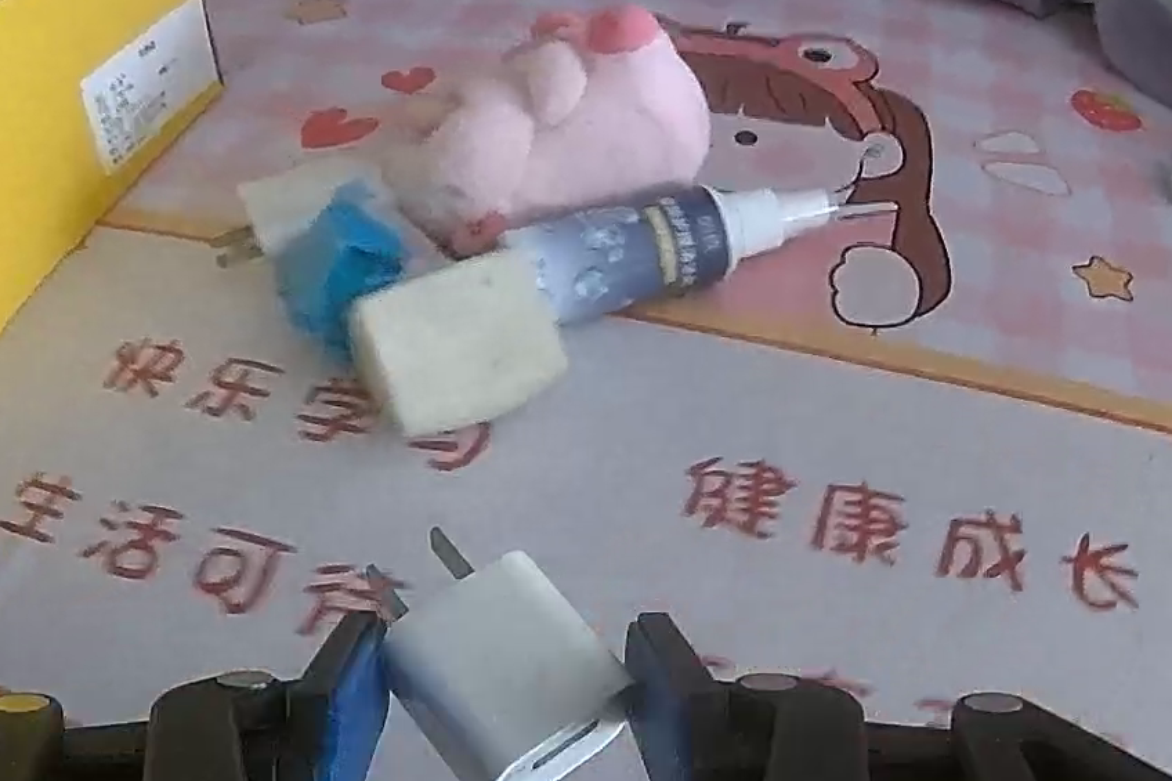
pixel of the glue bottle:
(x=648, y=255)
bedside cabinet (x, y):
No bedside cabinet in view.
the pale block at (x=455, y=337) distance from viewpoint:
28.6 centimetres.
desk pixel:
(x=1022, y=441)
width (the white charger plug at (x=510, y=676)):
2.6 centimetres.
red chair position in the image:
No red chair in view.
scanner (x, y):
Not visible.
